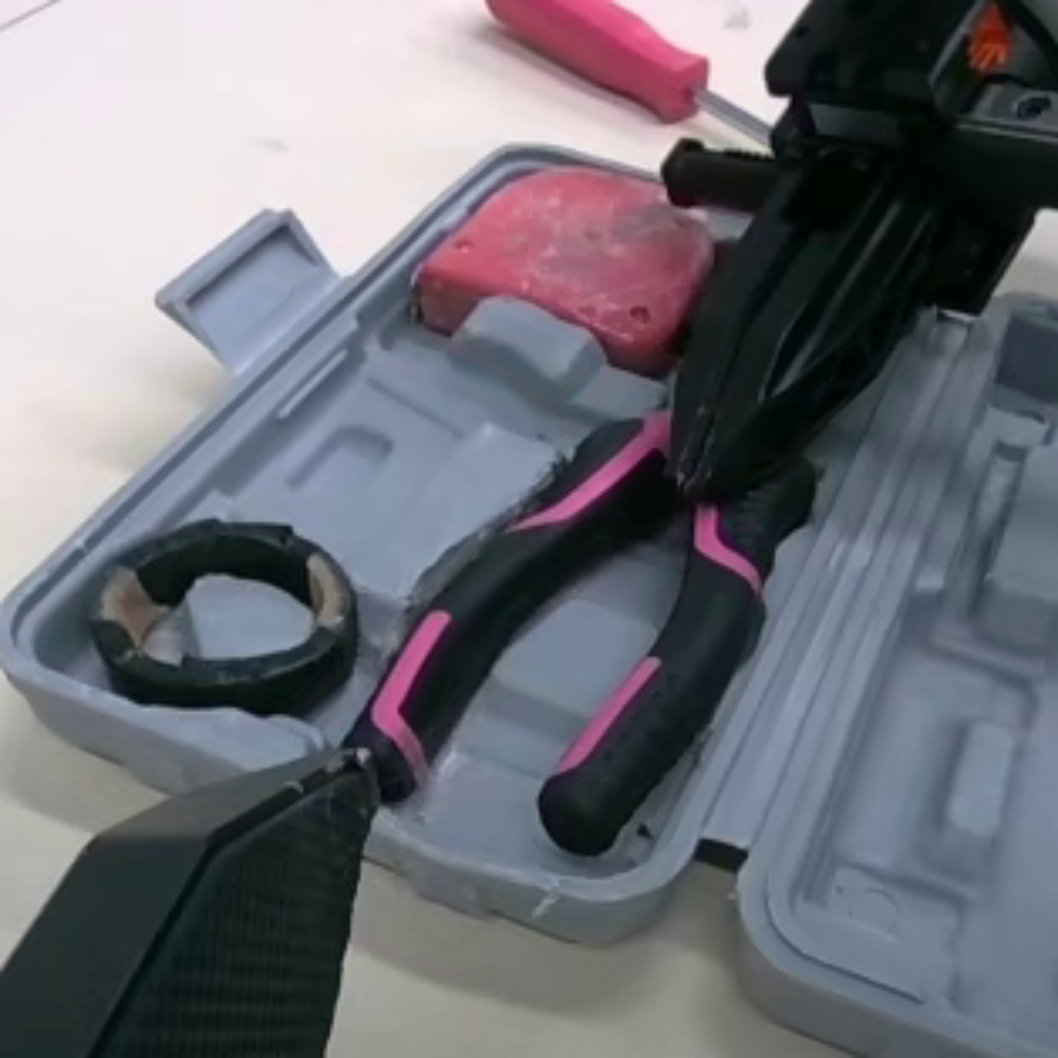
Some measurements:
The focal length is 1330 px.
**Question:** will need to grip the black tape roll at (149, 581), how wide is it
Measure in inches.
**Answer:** 1.7in

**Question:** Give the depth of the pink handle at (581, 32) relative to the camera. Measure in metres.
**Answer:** 0.414m

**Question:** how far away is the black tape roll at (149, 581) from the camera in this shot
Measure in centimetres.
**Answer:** 23.3cm

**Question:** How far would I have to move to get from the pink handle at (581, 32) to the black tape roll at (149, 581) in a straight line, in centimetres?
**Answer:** 26.6cm

